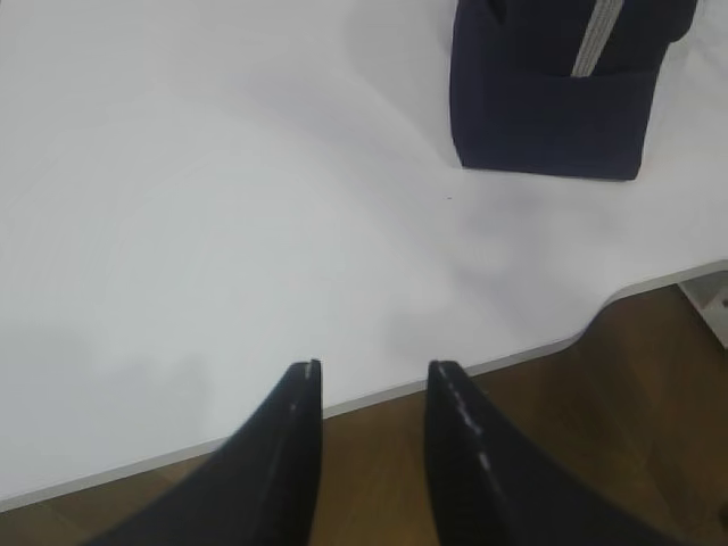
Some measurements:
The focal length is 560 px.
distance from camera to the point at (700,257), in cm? 40.0 centimeters
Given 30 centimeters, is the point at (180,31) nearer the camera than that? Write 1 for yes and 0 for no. 0
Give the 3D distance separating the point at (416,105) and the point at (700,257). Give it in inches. 10.2 inches
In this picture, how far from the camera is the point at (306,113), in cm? 50.4 centimeters
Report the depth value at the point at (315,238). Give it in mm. 416 millimeters
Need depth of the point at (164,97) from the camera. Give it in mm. 517 millimeters
